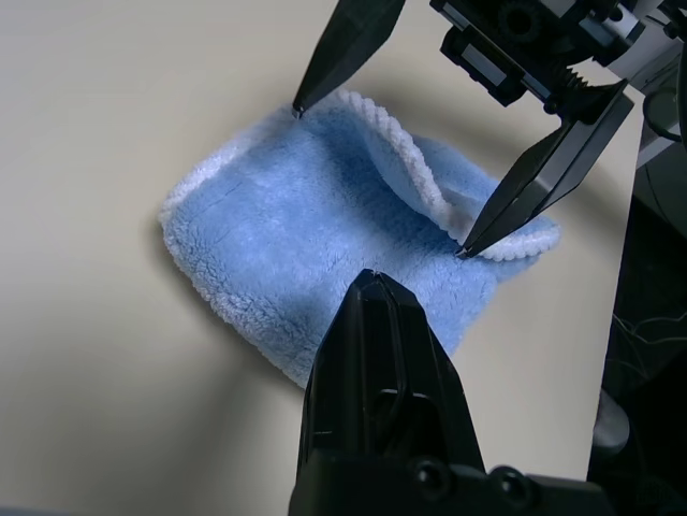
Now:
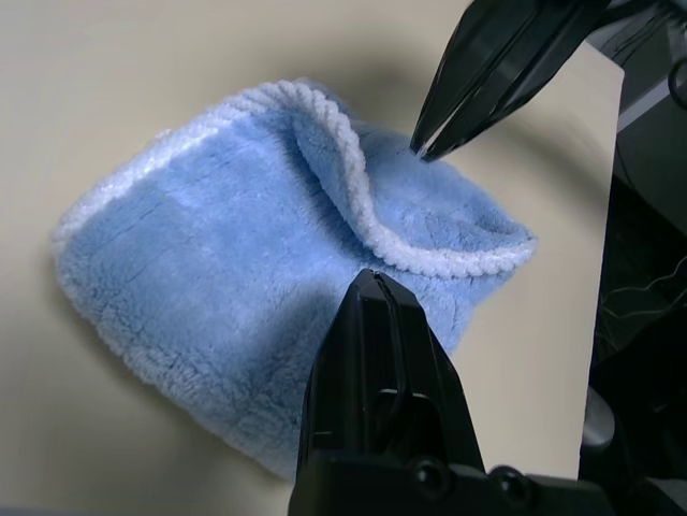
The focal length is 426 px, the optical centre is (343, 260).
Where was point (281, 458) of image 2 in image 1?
hidden
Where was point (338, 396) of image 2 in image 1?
on the gripper
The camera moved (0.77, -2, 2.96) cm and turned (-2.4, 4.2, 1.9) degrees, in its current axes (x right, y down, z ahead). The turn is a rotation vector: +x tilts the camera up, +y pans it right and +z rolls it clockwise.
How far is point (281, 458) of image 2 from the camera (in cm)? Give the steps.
In image 1: hidden, so can't triangulate
Depth ≈ 12.5 cm
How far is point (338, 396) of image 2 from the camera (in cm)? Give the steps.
In image 1: it moves with the camera, so can't triangulate
Depth ≈ 8.5 cm
